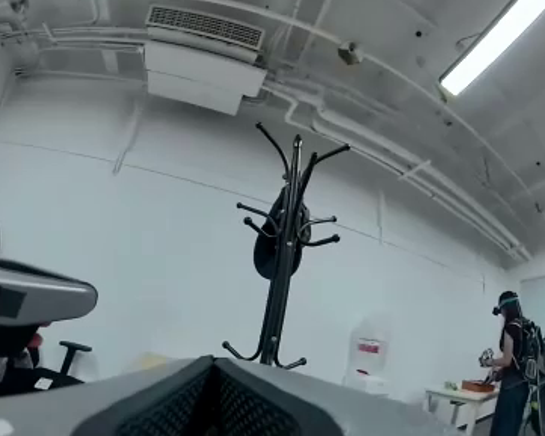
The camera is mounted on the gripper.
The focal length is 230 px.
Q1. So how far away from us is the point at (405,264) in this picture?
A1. ~7.4 feet

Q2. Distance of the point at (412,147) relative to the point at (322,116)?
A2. ~4.4 feet

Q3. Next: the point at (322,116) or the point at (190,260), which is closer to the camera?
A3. the point at (190,260)

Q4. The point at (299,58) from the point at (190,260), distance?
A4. ~6.5 feet

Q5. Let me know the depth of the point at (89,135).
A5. ~5.1 feet

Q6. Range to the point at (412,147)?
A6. ~8.0 feet

